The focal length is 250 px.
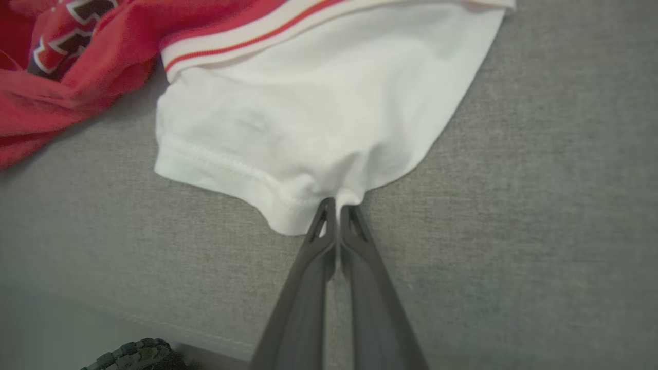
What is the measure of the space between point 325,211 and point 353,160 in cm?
2.2

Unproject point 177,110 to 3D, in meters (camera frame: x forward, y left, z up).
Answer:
(0.117, 0.069, 0.034)

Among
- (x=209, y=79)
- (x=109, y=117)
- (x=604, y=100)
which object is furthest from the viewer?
(x=109, y=117)

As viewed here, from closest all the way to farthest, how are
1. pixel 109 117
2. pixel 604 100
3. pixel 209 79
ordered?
pixel 604 100 < pixel 209 79 < pixel 109 117

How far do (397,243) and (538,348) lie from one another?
0.189 feet

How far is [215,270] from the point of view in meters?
0.13

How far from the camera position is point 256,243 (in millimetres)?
118

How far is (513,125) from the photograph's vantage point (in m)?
0.09

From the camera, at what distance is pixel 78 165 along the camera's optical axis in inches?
6.55

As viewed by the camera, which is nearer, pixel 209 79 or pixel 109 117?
pixel 209 79

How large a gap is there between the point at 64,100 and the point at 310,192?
6.50 inches

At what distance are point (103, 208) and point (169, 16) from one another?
0.397ft

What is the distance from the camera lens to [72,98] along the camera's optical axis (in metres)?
0.14

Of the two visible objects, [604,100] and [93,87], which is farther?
[93,87]

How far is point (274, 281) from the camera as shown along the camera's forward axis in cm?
11.4

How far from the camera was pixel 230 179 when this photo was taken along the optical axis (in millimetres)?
116

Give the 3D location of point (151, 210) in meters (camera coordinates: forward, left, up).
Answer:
(0.141, 0.098, -0.015)

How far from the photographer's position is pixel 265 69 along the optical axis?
114 mm

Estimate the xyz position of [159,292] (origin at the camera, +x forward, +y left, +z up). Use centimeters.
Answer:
(13.9, 9.3, -6.0)

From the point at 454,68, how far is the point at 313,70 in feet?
0.18

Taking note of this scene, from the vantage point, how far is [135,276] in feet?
0.48

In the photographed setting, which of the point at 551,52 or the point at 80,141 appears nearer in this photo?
the point at 551,52

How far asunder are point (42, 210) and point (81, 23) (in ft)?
0.46
